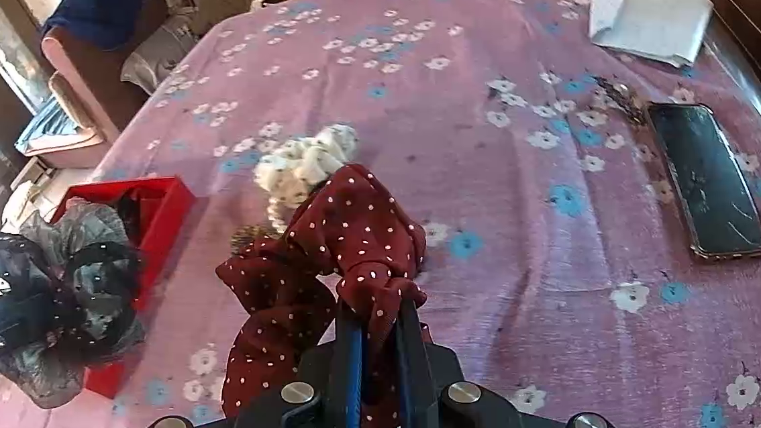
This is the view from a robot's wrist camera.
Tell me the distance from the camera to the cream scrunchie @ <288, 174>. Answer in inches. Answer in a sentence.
Relative to the camera, the cream scrunchie @ <288, 174> sits at a depth of 13.6 in.
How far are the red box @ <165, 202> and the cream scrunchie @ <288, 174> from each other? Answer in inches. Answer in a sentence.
From the red box @ <165, 202> to the cream scrunchie @ <288, 174> it is 5.7 in.
